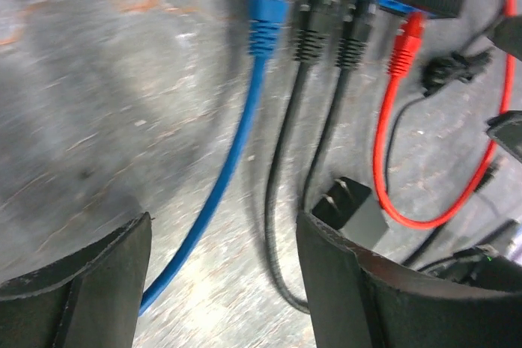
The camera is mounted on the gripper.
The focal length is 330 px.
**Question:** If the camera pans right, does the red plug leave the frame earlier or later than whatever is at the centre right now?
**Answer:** later

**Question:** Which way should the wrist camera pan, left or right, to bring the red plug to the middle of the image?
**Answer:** right

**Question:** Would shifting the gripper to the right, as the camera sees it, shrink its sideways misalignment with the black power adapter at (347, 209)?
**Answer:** yes

